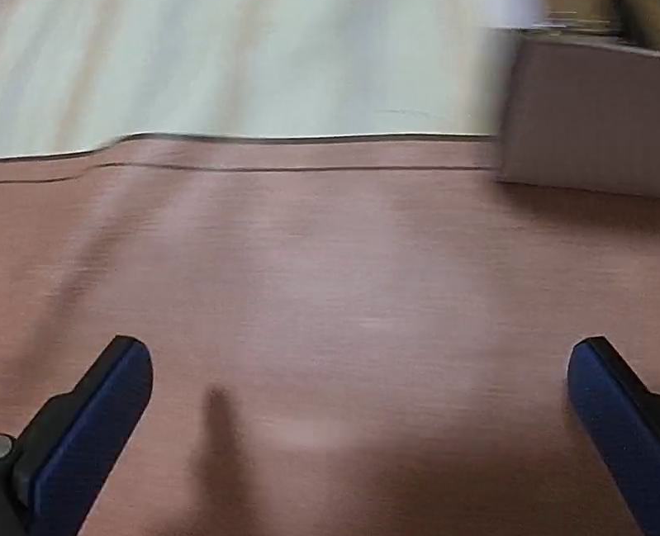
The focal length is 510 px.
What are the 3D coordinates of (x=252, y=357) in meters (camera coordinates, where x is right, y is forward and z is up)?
(-0.023, 0.147, -0.027)

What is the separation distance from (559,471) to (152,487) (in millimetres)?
119

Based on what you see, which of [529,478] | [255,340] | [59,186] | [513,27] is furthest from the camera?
[59,186]

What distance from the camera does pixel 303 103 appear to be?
16.6 cm

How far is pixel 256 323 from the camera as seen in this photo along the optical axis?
0.150 m

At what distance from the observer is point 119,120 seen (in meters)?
0.179

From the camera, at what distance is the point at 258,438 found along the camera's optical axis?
14.1cm

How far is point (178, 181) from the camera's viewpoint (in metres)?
0.167

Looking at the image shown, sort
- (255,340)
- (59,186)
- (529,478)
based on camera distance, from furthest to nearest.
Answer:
(59,186) > (255,340) > (529,478)

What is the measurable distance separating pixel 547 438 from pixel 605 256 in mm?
56

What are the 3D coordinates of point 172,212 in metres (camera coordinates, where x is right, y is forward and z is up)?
(-0.053, 0.164, 0.017)

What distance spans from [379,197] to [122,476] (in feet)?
0.400

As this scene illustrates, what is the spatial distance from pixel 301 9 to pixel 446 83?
0.067 meters

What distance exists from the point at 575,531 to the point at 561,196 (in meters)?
0.101

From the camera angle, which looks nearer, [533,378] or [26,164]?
[533,378]

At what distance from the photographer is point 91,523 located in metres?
0.141

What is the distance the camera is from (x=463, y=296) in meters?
0.141

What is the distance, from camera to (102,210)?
0.169m

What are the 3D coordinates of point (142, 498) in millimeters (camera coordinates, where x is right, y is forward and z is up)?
(-59, 141, -75)

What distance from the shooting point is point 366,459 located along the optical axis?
0.134 meters

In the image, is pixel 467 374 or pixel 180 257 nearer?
pixel 467 374

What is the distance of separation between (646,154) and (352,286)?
0.297 feet

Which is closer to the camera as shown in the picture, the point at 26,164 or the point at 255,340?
the point at 255,340
